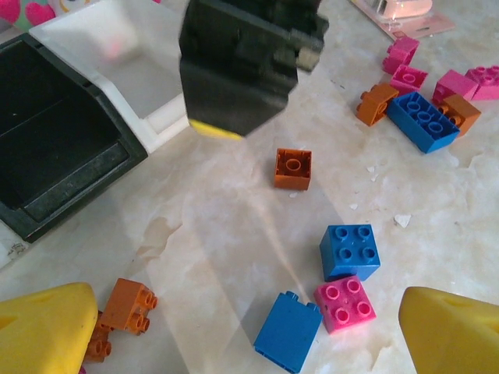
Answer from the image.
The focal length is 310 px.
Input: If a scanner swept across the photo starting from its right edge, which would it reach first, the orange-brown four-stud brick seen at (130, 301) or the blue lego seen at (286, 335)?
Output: the blue lego
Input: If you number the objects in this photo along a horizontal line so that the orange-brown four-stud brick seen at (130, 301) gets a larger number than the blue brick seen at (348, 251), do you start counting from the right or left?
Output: right
